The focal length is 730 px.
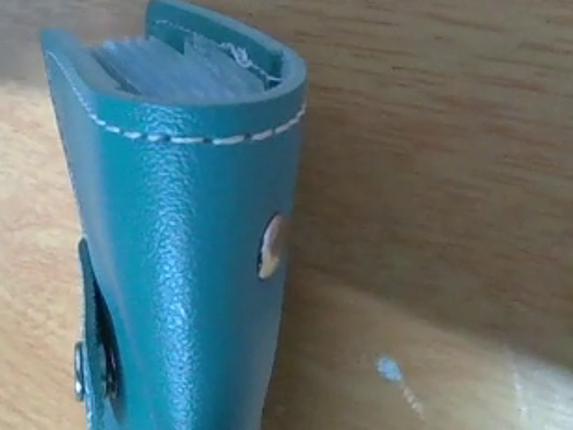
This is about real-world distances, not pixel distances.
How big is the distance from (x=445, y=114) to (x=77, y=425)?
13.7cm

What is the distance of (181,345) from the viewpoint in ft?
0.225

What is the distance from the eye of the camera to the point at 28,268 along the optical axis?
18.7 cm

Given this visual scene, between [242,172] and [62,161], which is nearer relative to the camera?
[242,172]

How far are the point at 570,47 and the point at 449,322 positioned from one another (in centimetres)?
4.4

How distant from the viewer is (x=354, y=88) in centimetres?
11.6

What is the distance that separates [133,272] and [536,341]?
0.066 m

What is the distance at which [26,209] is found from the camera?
180 millimetres

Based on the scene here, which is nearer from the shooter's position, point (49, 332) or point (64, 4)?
point (64, 4)

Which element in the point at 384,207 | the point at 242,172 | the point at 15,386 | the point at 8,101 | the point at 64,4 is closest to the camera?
the point at 242,172

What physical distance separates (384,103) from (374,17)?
13 mm

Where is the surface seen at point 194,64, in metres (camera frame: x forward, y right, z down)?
(0.093, -0.012, -0.019)

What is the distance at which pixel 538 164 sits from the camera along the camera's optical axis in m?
0.103

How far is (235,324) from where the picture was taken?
0.227 feet

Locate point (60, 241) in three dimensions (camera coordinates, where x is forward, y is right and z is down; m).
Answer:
(0.175, -0.055, 0.006)

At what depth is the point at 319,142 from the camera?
0.403 feet

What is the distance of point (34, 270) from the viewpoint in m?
0.186

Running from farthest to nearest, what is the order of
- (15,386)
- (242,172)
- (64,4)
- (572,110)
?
(15,386) → (64,4) → (572,110) → (242,172)

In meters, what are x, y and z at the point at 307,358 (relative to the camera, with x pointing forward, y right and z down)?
(0.137, 0.004, 0.027)

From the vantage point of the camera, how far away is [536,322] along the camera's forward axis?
10.9 cm

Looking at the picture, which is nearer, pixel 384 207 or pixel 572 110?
pixel 572 110
